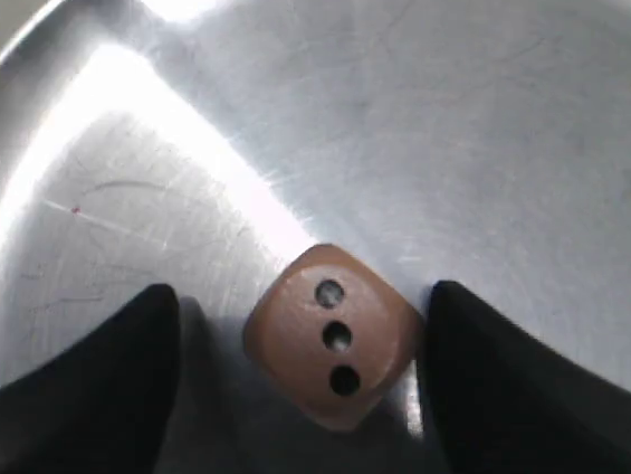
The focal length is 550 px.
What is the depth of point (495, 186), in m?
0.134
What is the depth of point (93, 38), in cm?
15.5
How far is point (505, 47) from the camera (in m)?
0.144
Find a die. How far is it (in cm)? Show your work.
Position in the image: (330, 333)
Edges: (281, 393), (381, 278)
Apparent size = √((381 - 281)² + (393 - 278)²) = 152 px
Real size ≈ 3.0 cm
Depth = focal length × real size / apparent size = 550 × 3.0 / 152 = 10.9 cm
